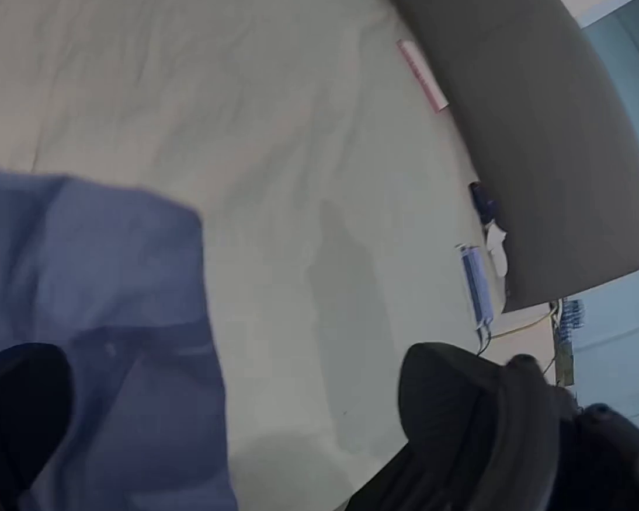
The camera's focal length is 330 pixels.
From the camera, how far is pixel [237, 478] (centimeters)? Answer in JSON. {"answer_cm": 18.3}
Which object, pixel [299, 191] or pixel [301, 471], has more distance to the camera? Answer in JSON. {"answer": "pixel [299, 191]"}
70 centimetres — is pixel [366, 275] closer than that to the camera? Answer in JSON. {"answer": true}
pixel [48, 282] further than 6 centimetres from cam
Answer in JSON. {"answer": true}
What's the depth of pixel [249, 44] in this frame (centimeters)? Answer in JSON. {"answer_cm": 26.5}
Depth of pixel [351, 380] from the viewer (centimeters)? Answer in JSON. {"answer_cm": 28.4}
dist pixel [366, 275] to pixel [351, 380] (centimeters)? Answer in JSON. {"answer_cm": 10.1}
